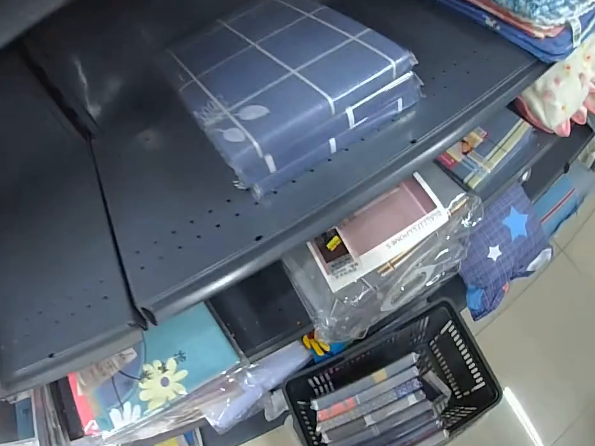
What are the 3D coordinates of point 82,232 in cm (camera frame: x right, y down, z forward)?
(-28.3, 1.8, 46.7)

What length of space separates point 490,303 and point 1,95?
1.223 m

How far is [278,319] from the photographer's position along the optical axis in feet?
2.314

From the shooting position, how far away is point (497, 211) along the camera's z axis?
91.3 cm

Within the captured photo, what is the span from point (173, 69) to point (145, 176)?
0.153m

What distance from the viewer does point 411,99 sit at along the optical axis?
46.2 cm

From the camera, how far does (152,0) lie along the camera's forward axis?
55.1cm

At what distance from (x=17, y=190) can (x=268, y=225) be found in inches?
17.35

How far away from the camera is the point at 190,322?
62.5cm

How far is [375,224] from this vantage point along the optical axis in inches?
22.92

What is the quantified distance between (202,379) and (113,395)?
157mm

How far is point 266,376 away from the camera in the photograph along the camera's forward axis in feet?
2.952

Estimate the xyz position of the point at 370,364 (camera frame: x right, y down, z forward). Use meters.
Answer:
(0.208, 0.376, 0.997)

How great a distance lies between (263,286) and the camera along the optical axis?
29.48 inches

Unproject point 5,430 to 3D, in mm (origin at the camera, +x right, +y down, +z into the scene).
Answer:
(-544, 451, 548)

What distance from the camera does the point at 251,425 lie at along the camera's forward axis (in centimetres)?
115.6
